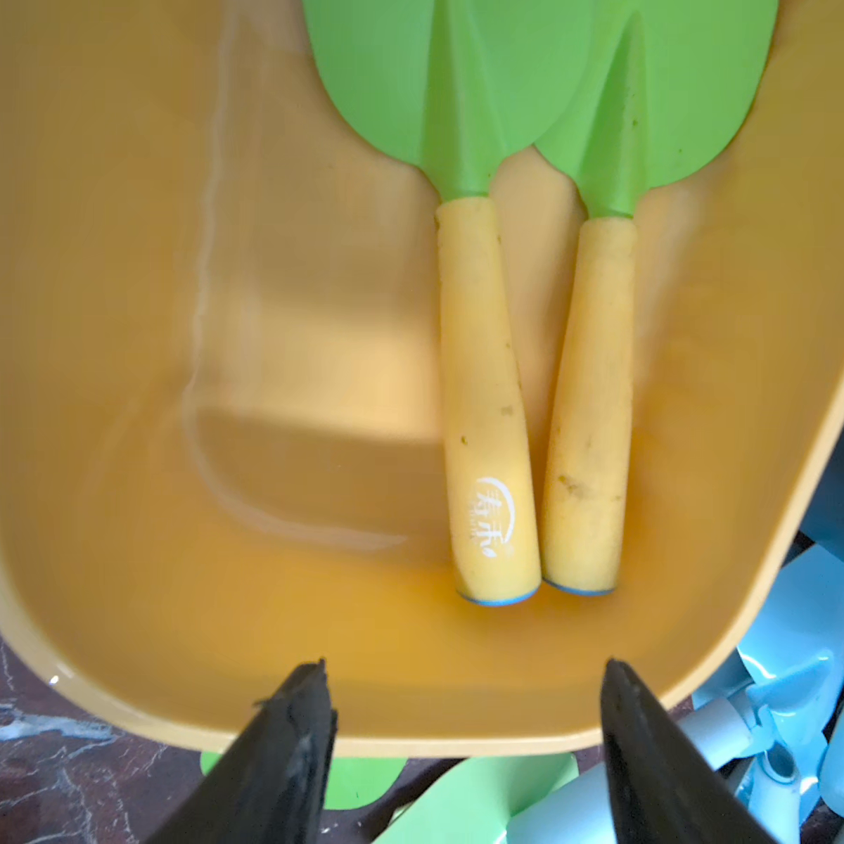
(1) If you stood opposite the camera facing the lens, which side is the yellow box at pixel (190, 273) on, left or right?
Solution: right
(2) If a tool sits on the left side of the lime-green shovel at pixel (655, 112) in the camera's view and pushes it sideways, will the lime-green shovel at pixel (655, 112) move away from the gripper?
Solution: yes
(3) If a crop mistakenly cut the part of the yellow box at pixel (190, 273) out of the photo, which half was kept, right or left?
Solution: right
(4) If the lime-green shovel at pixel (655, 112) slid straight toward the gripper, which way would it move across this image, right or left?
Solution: left
